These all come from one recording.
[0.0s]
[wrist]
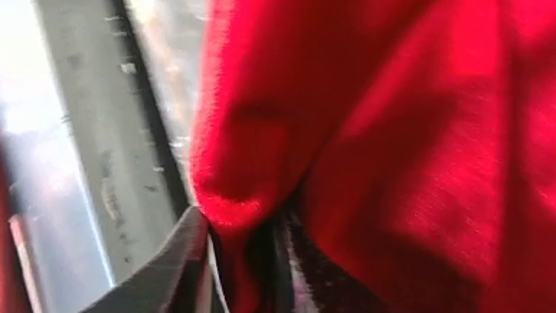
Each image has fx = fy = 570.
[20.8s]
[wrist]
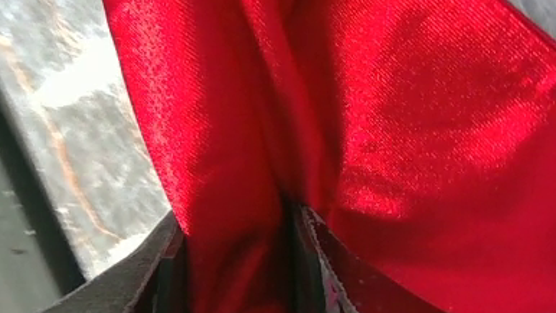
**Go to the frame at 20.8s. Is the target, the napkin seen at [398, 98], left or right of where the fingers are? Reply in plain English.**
Should be right.

